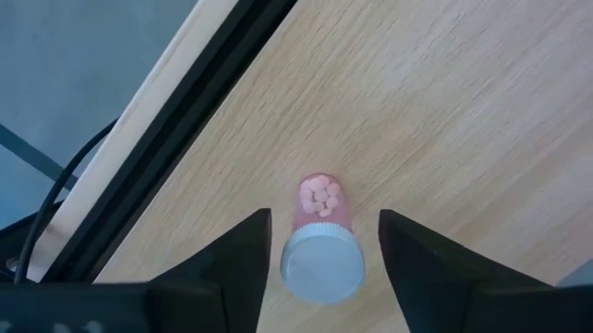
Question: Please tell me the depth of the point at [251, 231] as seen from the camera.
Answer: approx. 85 mm

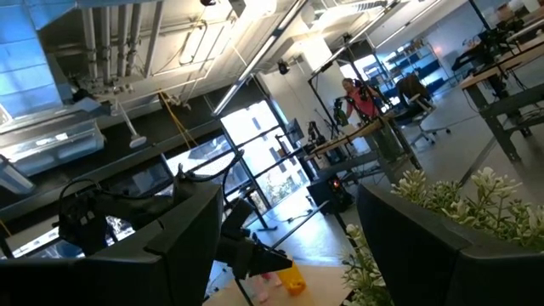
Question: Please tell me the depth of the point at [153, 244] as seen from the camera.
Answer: approx. 63 mm

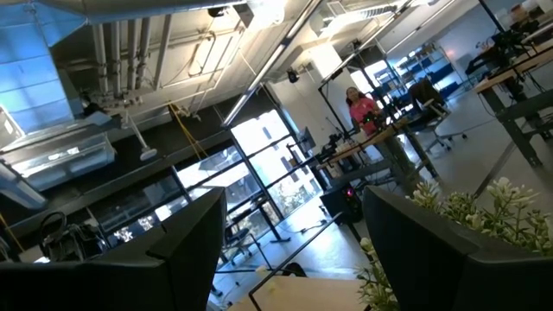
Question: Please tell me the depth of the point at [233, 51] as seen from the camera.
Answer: approx. 3402 mm

